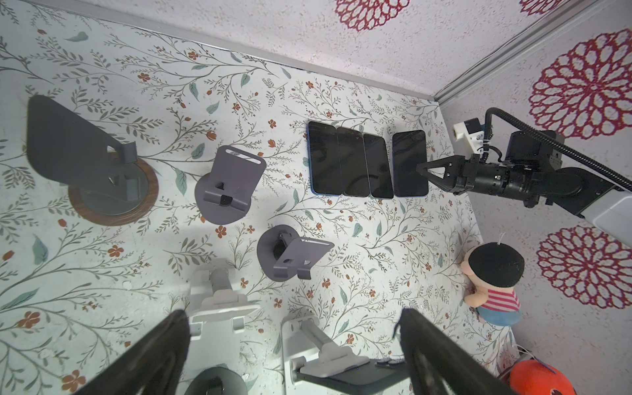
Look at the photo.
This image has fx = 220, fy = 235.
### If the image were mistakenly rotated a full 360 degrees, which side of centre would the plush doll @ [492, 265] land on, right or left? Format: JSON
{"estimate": "right"}

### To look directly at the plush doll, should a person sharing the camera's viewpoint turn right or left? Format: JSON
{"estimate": "right"}

